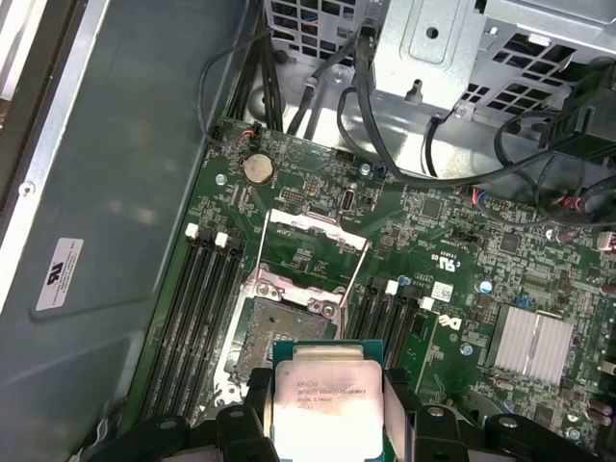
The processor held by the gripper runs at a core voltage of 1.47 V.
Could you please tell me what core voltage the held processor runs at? 1.47 V
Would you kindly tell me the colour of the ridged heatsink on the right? The ridged heatsink is silver.
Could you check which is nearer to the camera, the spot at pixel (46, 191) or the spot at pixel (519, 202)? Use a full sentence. Measured from the camera, the closer of the spot at pixel (46, 191) and the spot at pixel (519, 202) is the spot at pixel (46, 191).
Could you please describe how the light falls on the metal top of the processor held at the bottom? Bright, with a washed-out glare
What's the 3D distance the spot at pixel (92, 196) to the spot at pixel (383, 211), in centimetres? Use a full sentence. Between the spot at pixel (92, 196) and the spot at pixel (383, 211), the distance is 17.9 cm.
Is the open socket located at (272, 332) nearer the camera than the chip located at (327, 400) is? No
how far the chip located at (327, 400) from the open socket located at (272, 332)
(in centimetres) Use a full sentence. The straight-line distance between the chip located at (327, 400) and the open socket located at (272, 332) is 11.1 cm.
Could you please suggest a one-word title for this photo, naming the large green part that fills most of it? Motherboard
